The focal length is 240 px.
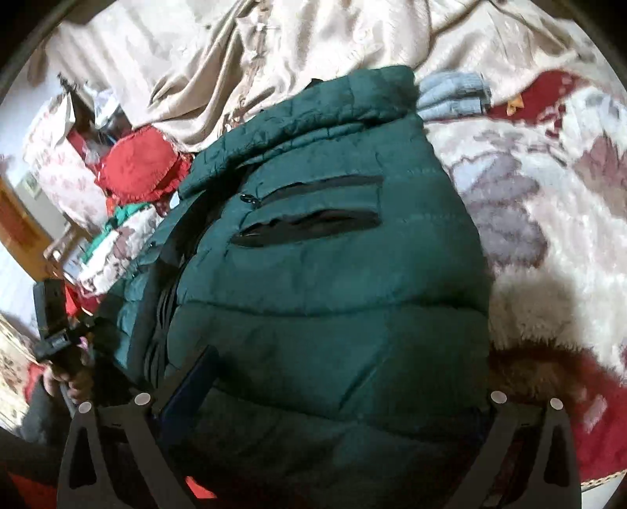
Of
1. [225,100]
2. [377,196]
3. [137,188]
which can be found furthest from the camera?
[137,188]

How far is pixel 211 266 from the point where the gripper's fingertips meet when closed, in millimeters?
94

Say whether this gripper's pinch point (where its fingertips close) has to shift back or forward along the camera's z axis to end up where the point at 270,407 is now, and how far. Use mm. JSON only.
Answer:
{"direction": "back", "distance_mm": 40}

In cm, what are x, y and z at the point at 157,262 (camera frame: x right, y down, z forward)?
(-16.9, -1.7, 21.9)

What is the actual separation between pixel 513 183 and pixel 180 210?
0.454 metres

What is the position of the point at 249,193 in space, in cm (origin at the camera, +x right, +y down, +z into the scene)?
(-6.5, -8.2, 22.0)

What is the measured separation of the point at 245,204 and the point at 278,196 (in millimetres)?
43

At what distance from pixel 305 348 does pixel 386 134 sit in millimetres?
195

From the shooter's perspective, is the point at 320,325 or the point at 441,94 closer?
the point at 320,325

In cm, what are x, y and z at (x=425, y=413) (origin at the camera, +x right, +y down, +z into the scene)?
(3.5, 4.3, 6.3)

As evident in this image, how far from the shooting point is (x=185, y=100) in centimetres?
49.4

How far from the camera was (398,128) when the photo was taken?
0.192 metres

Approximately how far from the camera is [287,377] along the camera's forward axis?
0.299 ft

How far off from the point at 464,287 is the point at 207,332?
13.1cm

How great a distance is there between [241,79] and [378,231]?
677mm

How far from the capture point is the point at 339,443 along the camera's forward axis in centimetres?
6.8

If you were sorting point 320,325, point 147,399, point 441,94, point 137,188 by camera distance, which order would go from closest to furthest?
1. point 147,399
2. point 320,325
3. point 441,94
4. point 137,188

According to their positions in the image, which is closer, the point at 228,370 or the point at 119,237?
the point at 228,370

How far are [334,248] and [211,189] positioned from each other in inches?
9.02

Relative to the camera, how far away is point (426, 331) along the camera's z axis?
0.077 metres

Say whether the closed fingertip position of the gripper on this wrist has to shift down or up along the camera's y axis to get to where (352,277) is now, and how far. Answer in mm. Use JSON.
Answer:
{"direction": "up", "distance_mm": 36}

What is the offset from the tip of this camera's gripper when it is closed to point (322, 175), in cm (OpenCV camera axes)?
(0.4, -11.5, 4.6)

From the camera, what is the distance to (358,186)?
0.146 metres

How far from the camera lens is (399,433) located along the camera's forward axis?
0.063 meters

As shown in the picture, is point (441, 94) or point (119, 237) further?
point (119, 237)

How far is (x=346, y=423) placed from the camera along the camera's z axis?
2.88 inches

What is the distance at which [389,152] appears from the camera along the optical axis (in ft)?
0.526
